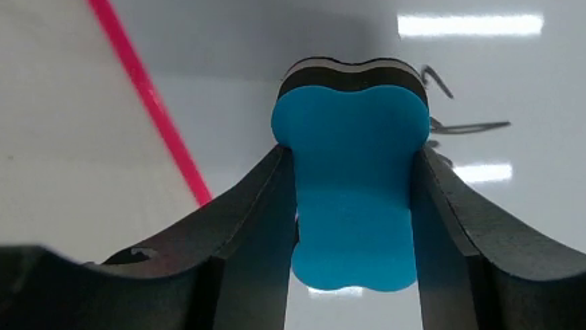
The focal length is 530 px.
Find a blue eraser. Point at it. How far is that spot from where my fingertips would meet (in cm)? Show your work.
Where the fingertips would meet: at (354, 153), depth: about 14.9 cm
Blue eraser: at (350, 192), depth: about 14.5 cm
Ahead = object depth - fingertip depth = 14.5 - 14.9 = -0.4 cm
Right of the fingertips: about -0.1 cm
Down from the fingertips: about 1.0 cm
Straight-line distance = sqrt(ahead^2 + right^2 + down^2) = sqrt((-0.4)^2 + (-0.1)^2 + 1.0^2) = 1.1 cm
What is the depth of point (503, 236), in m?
0.08
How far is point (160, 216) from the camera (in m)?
0.20
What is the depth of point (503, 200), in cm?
20.8
